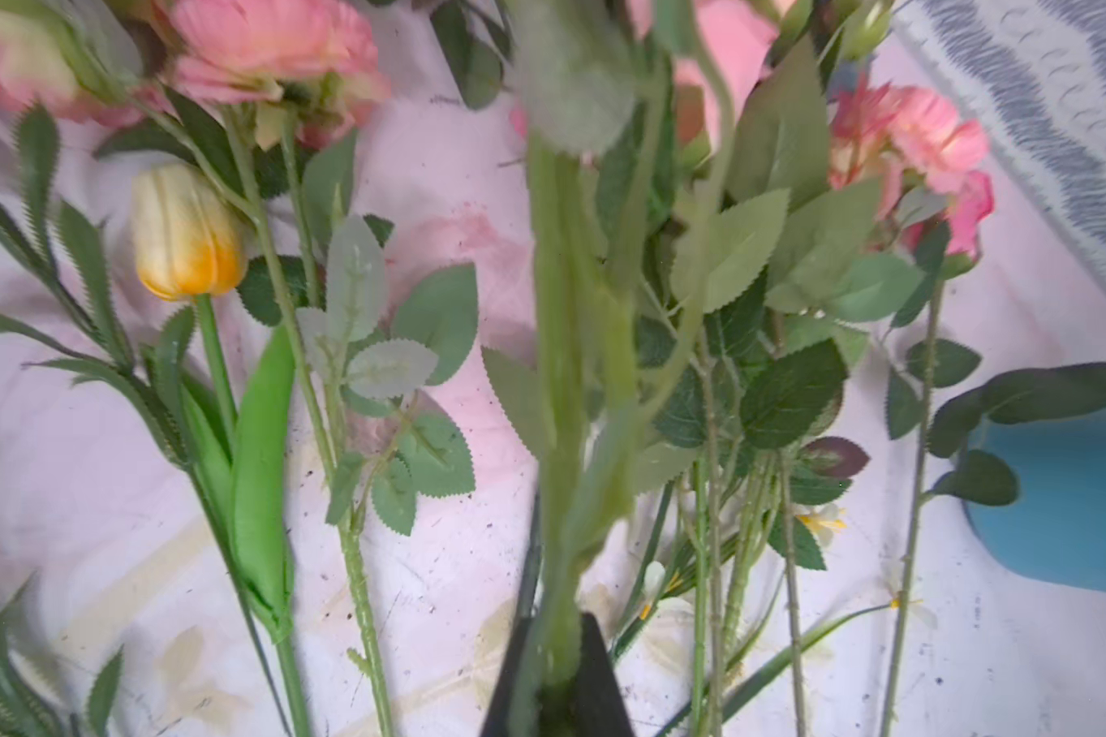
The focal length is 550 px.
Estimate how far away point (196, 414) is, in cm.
19.1
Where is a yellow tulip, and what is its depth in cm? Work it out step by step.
Location: (185, 232)
Opposite edges: (173, 163), (197, 297)
Size in pixels = √((197 − 173)² + (297 − 163)²) = 136 px
Real size ≈ 4.3 cm
Distance = focal length × real size / size in pixels = 550 × 4.3 / 136 = 17.4 cm
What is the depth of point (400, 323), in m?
0.22
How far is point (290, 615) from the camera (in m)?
0.20
